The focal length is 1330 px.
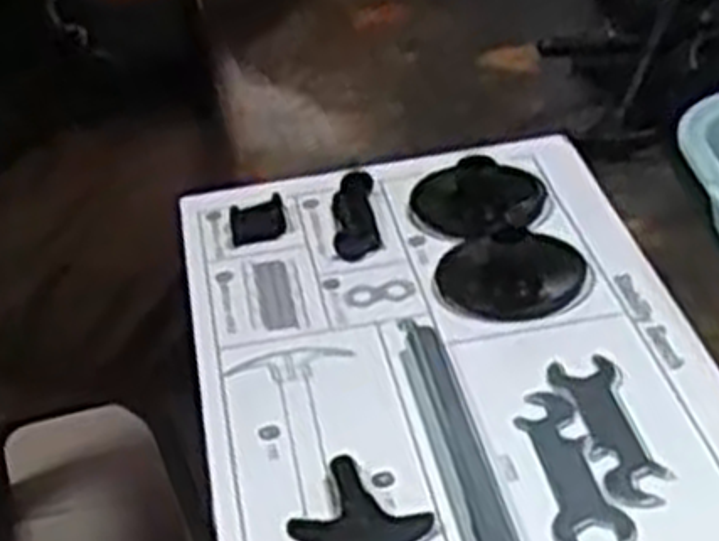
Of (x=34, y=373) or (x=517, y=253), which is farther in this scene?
(x=34, y=373)

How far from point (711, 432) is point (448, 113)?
335 millimetres

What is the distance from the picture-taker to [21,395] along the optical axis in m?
1.098

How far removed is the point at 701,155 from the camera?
639mm

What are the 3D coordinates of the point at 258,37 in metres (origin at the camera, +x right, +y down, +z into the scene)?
(-0.075, -0.171, 0.984)

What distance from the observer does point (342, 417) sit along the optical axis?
58.0 centimetres

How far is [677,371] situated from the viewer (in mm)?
598

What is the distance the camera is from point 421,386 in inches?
23.58

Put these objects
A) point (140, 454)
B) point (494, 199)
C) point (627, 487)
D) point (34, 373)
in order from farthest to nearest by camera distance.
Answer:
point (140, 454), point (34, 373), point (494, 199), point (627, 487)

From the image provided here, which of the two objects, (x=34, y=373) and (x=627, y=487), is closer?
(x=627, y=487)

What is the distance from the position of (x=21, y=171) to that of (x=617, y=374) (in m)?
0.511

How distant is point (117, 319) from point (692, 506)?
0.507m

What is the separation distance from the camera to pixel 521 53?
89.3cm

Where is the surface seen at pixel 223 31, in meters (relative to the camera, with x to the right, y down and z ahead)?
(-0.101, -0.176, 0.985)

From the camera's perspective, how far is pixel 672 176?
0.738m

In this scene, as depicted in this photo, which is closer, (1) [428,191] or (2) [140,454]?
(1) [428,191]

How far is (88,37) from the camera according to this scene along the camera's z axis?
3.215 feet

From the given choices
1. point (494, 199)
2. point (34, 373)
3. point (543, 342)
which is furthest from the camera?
point (34, 373)

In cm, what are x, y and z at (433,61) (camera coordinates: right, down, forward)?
(5.0, -14.2, 92.0)

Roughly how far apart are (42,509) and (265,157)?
1.006 m

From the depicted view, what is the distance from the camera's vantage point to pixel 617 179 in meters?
0.754

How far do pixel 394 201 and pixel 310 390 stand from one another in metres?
0.162

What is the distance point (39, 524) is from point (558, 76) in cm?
111.4
